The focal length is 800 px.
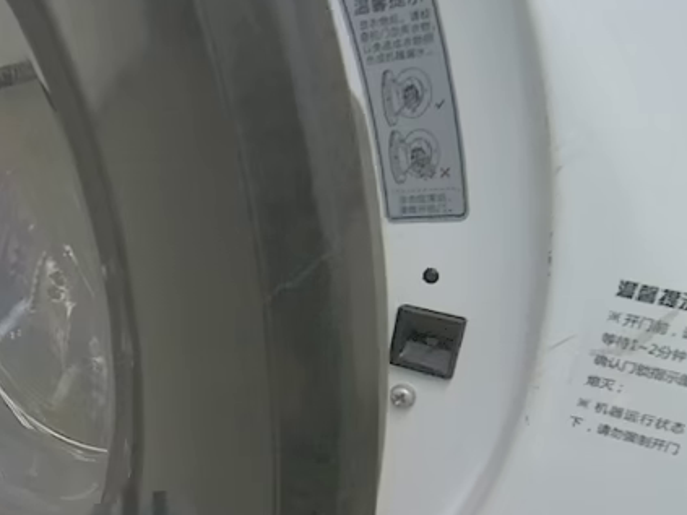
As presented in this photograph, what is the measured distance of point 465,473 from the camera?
298mm

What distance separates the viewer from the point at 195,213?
0.563ft

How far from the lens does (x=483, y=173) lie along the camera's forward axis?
27.4 centimetres

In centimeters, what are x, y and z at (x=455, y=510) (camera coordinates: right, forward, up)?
(4.1, 30.3, -9.1)

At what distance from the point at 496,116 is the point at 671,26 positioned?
1.94 inches

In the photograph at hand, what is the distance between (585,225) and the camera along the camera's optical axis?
0.825 ft

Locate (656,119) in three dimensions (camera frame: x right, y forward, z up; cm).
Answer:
(7.4, 24.0, 3.2)

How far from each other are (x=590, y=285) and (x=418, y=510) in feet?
0.353

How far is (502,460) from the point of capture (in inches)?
11.14

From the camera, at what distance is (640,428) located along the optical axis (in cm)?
25.8

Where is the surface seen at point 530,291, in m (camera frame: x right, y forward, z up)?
(0.054, 0.275, -0.012)

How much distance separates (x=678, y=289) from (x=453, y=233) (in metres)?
0.066

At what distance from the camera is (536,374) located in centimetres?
26.8

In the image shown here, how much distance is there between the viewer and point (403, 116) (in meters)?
0.278

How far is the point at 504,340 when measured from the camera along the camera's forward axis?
28.3 cm

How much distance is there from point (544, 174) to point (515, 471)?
9.2cm
